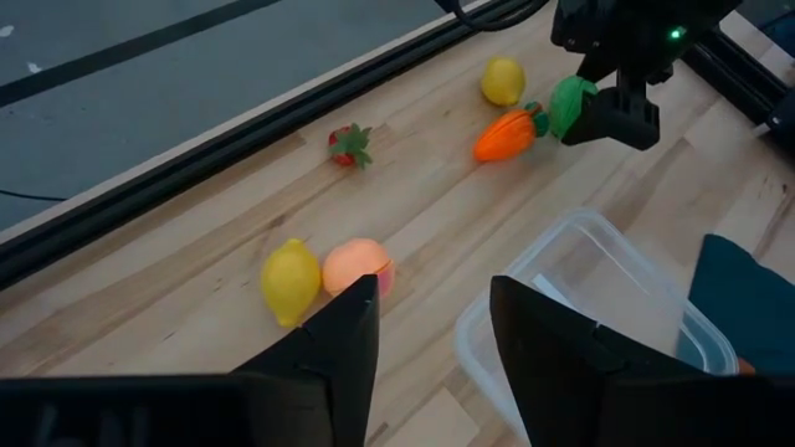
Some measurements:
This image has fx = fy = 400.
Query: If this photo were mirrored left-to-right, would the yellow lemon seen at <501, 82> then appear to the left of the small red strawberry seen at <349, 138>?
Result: yes
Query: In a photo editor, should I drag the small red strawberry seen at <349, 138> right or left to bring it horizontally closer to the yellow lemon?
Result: right
